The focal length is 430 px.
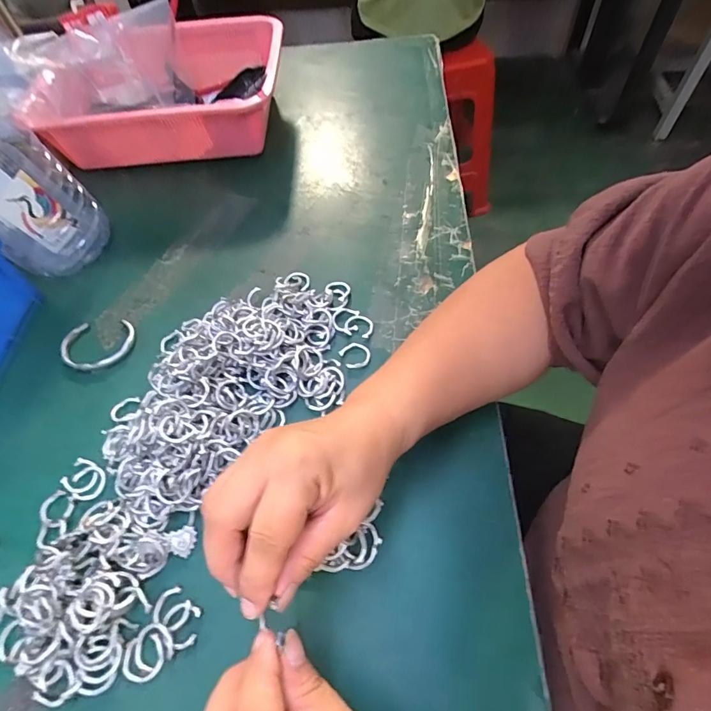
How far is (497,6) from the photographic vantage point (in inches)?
62.95

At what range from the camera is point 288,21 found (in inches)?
63.08

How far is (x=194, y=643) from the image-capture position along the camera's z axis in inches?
10.82

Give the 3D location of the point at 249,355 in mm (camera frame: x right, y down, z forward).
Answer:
(-89, 0, 365)

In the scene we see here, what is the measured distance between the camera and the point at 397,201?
48.1cm

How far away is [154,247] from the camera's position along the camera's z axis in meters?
0.467

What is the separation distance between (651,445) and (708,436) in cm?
2.6

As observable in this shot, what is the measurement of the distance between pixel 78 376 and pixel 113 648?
22.4 cm

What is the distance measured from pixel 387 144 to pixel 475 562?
468mm

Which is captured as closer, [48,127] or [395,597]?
[395,597]

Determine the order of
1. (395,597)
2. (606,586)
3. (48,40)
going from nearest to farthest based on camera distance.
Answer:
1. (606,586)
2. (395,597)
3. (48,40)

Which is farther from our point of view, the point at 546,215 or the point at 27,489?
the point at 546,215

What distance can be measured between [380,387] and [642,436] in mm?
144

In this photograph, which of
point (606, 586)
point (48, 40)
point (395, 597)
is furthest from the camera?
point (48, 40)

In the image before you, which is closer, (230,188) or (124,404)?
(124,404)

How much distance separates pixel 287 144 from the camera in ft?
1.834

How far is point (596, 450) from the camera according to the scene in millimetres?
253

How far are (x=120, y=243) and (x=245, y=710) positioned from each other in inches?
17.88

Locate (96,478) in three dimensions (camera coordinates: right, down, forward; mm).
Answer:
(-203, 96, 339)

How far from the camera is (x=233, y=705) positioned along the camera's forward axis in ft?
0.600

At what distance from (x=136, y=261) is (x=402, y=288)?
28.5 cm

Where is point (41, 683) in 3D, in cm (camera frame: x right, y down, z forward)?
(-19.3, 20.1, 26.7)

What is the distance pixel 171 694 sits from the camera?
264 millimetres
